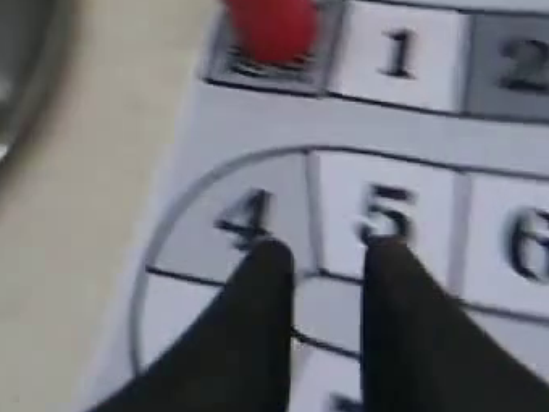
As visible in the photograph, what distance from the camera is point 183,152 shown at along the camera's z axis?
29.7 cm

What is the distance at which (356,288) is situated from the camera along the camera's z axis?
0.262 meters

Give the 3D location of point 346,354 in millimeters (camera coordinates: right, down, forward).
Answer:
(22, 46, 254)

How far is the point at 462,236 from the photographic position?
262 mm

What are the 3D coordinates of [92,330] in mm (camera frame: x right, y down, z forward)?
(-60, 41, 274)

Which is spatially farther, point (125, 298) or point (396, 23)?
point (396, 23)

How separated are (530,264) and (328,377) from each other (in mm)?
73

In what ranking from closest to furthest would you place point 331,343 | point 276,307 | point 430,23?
point 276,307
point 331,343
point 430,23

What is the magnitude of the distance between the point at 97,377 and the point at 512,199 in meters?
0.147

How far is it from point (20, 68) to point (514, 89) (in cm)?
19.4

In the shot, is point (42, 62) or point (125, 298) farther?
point (42, 62)

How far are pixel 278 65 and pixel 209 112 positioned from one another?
0.107 ft

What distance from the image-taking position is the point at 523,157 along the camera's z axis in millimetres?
270

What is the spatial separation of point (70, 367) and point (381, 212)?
0.374 feet

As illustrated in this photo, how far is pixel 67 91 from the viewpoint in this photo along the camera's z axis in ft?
1.050

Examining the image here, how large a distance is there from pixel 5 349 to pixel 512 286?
16.7 centimetres

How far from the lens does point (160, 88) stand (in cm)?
31.1

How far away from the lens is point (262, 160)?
28.9 centimetres

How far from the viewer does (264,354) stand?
0.084 metres

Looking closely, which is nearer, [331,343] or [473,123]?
[331,343]

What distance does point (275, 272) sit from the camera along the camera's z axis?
0.343 ft

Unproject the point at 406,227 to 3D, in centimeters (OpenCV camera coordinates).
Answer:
(4.4, 0.7, 26.8)

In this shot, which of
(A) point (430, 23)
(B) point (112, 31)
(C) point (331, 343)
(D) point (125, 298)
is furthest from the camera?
(B) point (112, 31)
